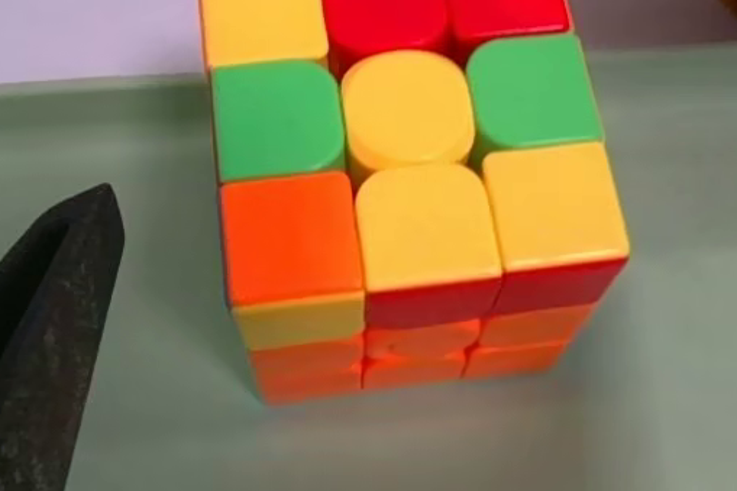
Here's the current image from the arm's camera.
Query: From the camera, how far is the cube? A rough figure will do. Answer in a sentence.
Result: The estimated depth of the cube from the camera is 13 cm.
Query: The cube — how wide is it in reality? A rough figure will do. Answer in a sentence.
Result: The estimated width of the cube is 2 cm.
